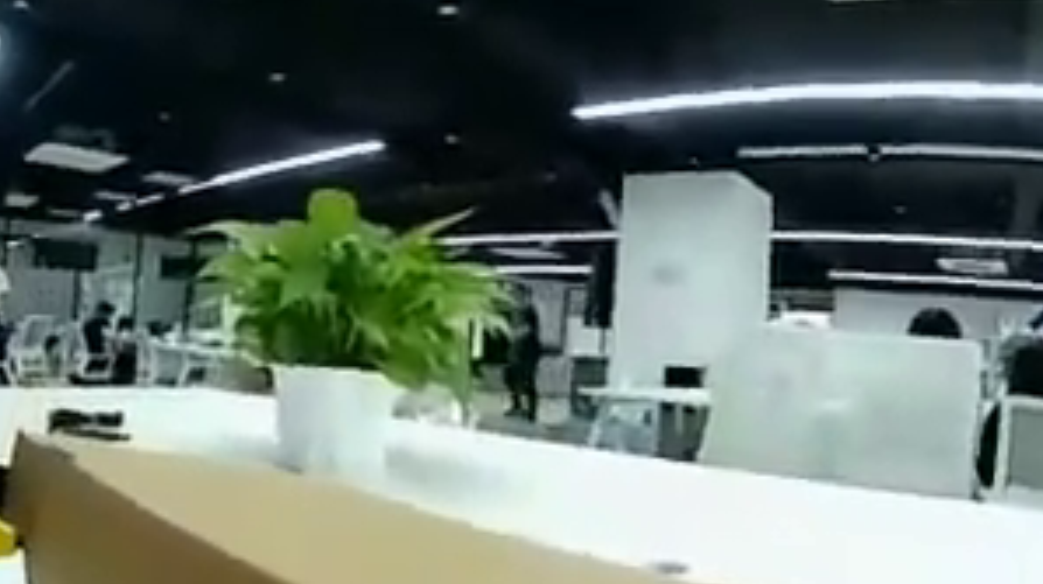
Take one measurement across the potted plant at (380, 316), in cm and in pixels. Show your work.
True size ≈ 29.1 cm
Edges: (266, 363), (490, 273)
Size in pixels = √((490 - 266)² + (363 - 273)²) = 241 px
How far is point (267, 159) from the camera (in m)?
5.473
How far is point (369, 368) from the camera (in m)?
0.836
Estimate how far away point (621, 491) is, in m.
0.923
